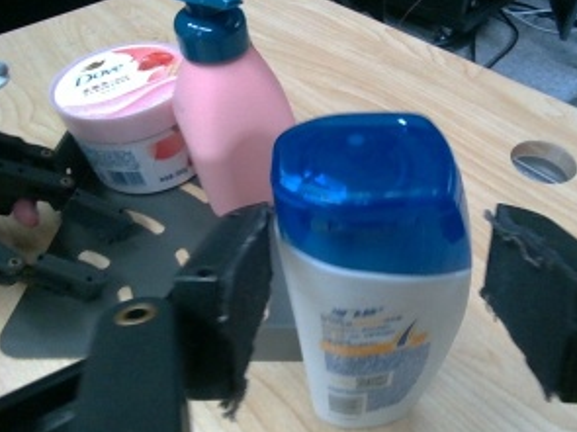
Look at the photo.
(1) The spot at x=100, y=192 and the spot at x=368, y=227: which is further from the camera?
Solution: the spot at x=100, y=192
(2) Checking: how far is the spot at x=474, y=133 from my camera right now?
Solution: 34.0cm
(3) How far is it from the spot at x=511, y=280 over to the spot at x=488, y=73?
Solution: 37.6cm
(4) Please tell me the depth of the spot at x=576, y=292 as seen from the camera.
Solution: 6.4cm
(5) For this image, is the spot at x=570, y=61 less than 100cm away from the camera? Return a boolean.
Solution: false
